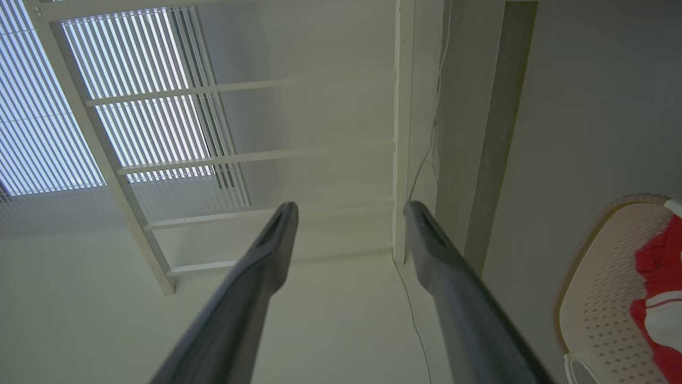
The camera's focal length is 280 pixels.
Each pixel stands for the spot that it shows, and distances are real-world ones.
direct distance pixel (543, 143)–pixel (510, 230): 24.5cm
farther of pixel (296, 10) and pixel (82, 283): pixel (82, 283)
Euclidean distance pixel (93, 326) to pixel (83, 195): 50.3cm
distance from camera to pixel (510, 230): 69.0cm
